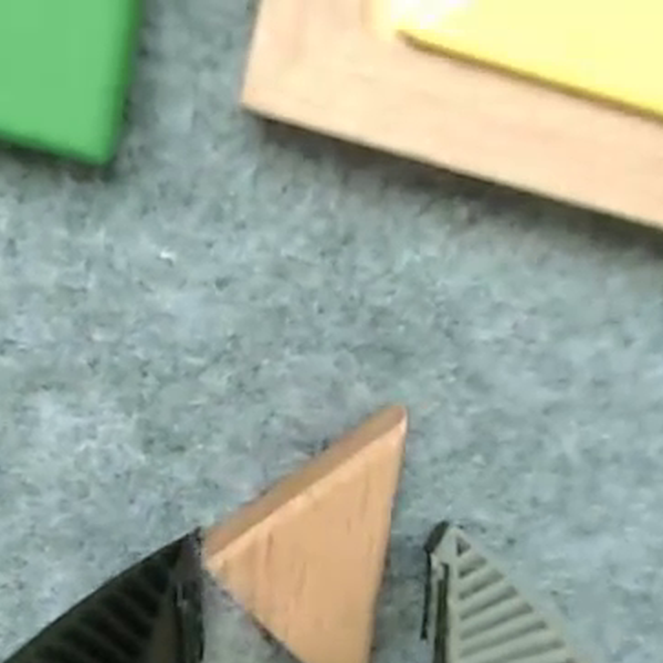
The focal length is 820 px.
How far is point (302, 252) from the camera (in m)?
0.098
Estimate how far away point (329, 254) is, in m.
0.098
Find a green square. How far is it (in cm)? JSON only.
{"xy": [19, 72], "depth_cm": 8.1}
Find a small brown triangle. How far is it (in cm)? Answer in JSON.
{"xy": [300, 556], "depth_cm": 10.6}
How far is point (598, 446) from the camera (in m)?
0.109
